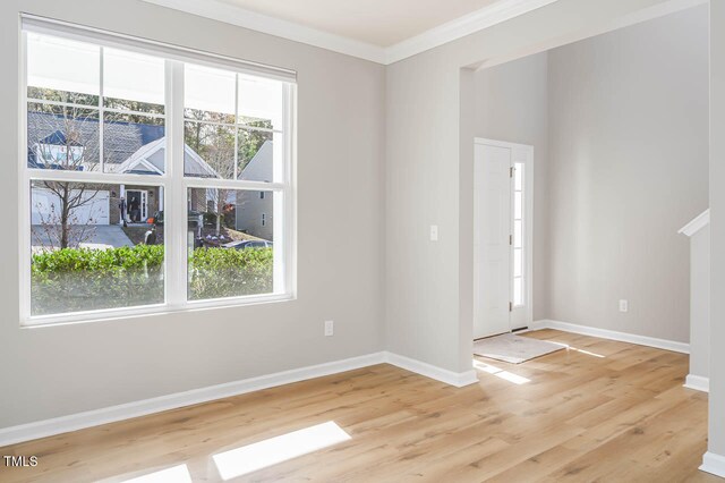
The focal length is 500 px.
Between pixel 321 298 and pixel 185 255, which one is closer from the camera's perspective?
pixel 185 255

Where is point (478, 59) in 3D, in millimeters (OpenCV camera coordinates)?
(857, -1342, 3672)

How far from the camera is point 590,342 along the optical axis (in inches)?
206

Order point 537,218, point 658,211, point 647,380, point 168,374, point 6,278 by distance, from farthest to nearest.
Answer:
point 537,218
point 658,211
point 647,380
point 168,374
point 6,278

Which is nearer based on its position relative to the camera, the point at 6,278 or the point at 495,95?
the point at 6,278

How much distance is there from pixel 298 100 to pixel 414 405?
246 cm

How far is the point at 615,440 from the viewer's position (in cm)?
290

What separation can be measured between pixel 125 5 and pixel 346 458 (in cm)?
306

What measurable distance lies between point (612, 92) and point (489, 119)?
1.33 meters

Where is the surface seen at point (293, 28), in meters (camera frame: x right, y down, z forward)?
(-0.53, -1.63, 3.82)

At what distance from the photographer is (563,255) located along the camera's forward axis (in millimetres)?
5828

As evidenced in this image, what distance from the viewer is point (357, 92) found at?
14.1ft

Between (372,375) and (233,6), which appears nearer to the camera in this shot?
(233,6)

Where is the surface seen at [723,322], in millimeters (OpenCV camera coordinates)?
(1798, 404, 2479)

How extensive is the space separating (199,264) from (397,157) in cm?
192

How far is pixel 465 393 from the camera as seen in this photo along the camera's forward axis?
368 centimetres

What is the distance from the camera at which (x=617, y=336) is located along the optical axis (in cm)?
531

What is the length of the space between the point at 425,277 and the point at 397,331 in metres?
0.61

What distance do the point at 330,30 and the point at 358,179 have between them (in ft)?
4.00

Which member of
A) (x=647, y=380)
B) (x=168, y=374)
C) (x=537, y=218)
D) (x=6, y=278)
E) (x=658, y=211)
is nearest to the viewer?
(x=6, y=278)

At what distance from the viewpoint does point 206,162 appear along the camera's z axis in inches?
141

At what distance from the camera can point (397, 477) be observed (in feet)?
8.08

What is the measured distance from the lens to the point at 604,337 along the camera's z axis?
5.41 metres
